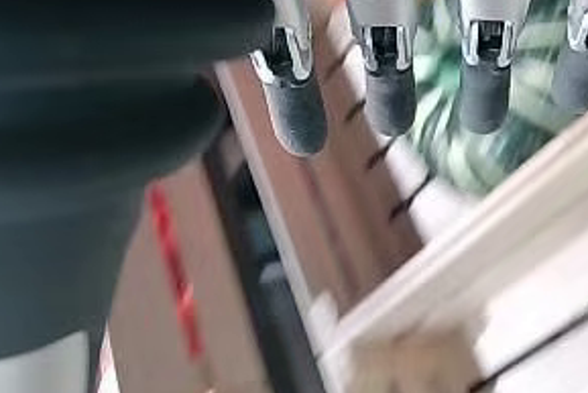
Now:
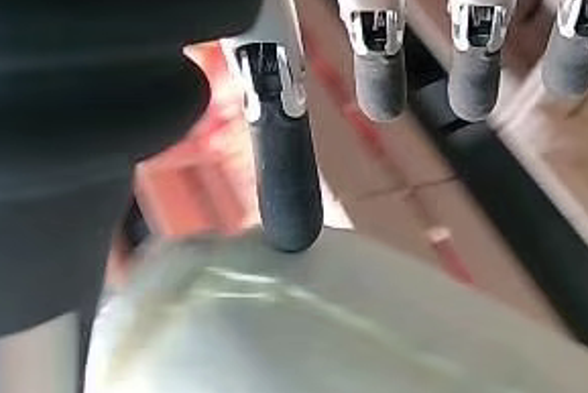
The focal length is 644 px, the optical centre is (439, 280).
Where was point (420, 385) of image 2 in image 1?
out of view
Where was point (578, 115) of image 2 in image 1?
[391, 351]
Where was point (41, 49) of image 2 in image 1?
on the gripper
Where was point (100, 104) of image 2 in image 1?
on the gripper
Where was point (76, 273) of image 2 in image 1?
on the gripper
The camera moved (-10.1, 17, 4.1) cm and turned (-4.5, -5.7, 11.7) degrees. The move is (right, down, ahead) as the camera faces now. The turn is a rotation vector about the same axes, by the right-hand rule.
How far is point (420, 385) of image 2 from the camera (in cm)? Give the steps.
Match in image 1: out of view, so can't triangulate
Depth ≈ 12.7 cm
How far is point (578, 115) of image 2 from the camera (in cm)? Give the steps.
Match in image 1: (391, 351)
Lens distortion: small
Corrected for the turn = (391, 351) rotated by (4.5, 5.7, -11.7) degrees = (465, 302)
Shift in y = 302 - 115 = 187 px
Pixels from centre = 302 - 280 = 22 px
Depth = (focal length * move down - pixels from centre * move ahead) / shift = (644 * 17 - 22 * 4.1) / 187 = (10948 - 90.2) / 187 = 10857.8 / 187 = 58.1 cm
